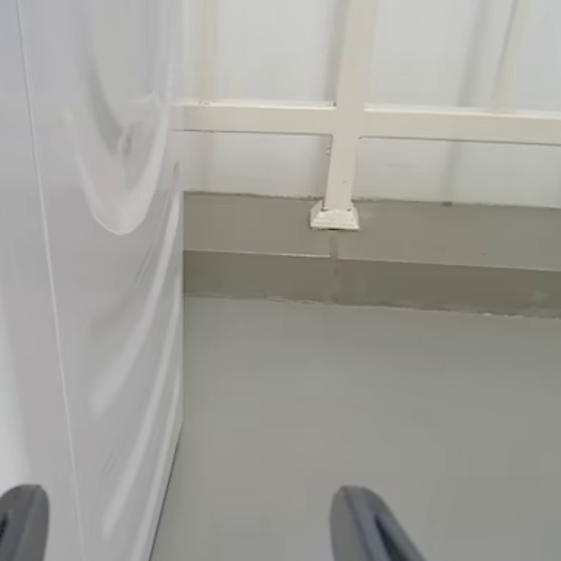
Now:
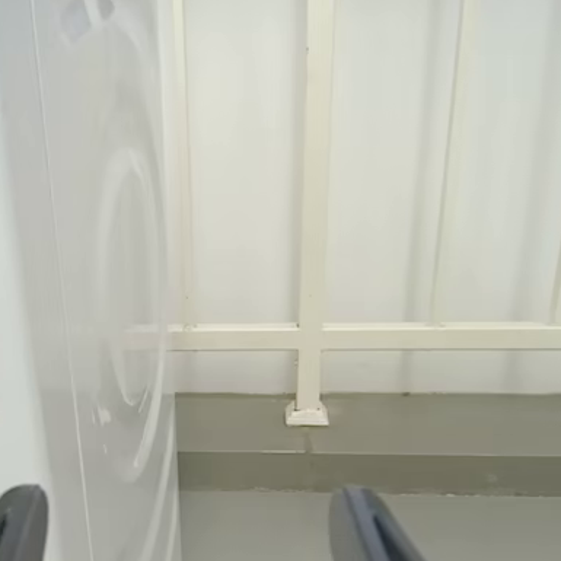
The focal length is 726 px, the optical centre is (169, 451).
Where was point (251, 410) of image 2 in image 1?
[271, 210]
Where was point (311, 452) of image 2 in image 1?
[336, 257]
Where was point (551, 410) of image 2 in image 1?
out of view
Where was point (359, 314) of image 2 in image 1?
[407, 95]
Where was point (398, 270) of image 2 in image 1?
[460, 40]
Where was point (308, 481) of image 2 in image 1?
[329, 291]
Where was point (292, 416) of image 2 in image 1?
[317, 217]
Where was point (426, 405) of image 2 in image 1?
[470, 214]
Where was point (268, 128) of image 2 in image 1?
out of view
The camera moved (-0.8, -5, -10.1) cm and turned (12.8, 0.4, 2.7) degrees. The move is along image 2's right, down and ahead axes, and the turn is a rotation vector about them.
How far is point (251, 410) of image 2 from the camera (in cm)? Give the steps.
Match in image 1: (271, 210)
Lens distortion: small
With the camera's turn undone = (271, 210) rotated by (-12.8, -0.4, -2.7) degrees = (254, 376)
Disparity in y = 376 − 410 = -34 px
Pixels from centre = 376 − 451 = -75 px
Depth = (focal length × move down − pixels from centre × move ahead) ÷ disparity = (726 × (-5) − (-75) × (-10.1)) ÷ (-34) = (-3630 − 757.5) ÷ (-34) = -4387.5 ÷ (-34) = 129.0 cm
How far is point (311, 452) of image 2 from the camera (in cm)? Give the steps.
Match in image 1: (336, 257)
Lens distortion: small
With the camera's turn undone = (336, 257) rotated by (-12.8, -0.4, -2.7) degrees = (320, 417)
Disparity in y = 417 − 452 = -35 px
Pixels from centre = 417 − 451 = -34 px
Depth = (focal length × move down − pixels from centre × move ahead) ÷ disparity = (726 × (-5) − (-34) × (-10.1)) ÷ (-35) = (-3630 − 343.4) ÷ (-35) = -3973.4 ÷ (-35) = 113.5 cm
